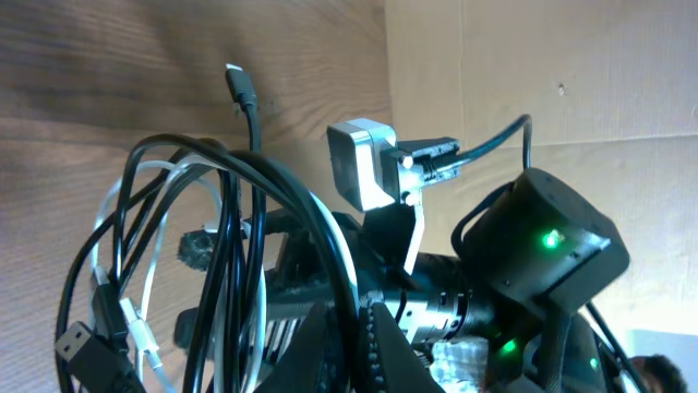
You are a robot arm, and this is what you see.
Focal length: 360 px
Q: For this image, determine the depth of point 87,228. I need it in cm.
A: 25.8 cm.
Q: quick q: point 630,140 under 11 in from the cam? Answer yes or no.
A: no
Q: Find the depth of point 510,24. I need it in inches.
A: Approximately 28.4 in.
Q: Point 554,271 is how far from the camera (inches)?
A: It's about 7.4 in away.
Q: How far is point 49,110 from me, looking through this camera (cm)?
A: Somewhere near 23.7 cm.
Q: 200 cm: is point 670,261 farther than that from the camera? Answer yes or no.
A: no
